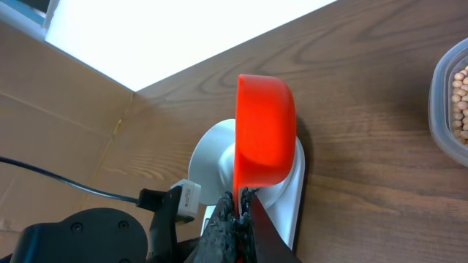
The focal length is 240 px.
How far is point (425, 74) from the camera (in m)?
0.263
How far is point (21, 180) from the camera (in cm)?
75.3
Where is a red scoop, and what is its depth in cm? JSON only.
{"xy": [265, 131], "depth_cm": 9.1}
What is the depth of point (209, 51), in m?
0.635
